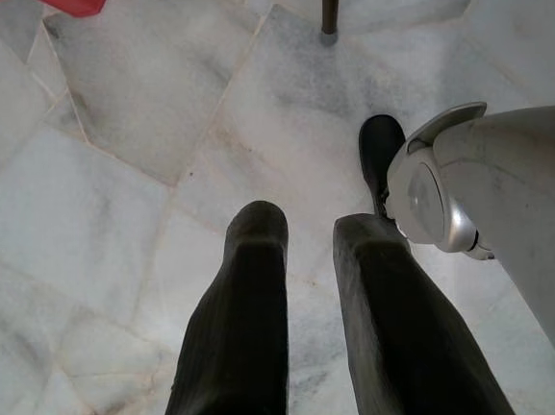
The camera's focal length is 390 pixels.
Say which is nearer to the lens: the spot at pixel [423, 200] or the spot at pixel [466, 100].
The spot at pixel [423, 200].
Figure out the depth difference between the spot at pixel [124, 332] and the closer spot at pixel [286, 161]
(in meters)
Around 0.097 metres.
How much distance separates the camera from the spot at pixel [221, 1], in meters?
Around 0.596 metres.
What depth would a depth sensor at the camera report for the spot at pixel [138, 134], in meters?
Around 0.649 metres.
What distance separates the spot at pixel [138, 134] from the spot at pixel [465, 26], in meters?
Around 0.534 metres.
Please report the distance between the lens and the spot at pixel [465, 26]. (in meters)
Around 0.562 metres.
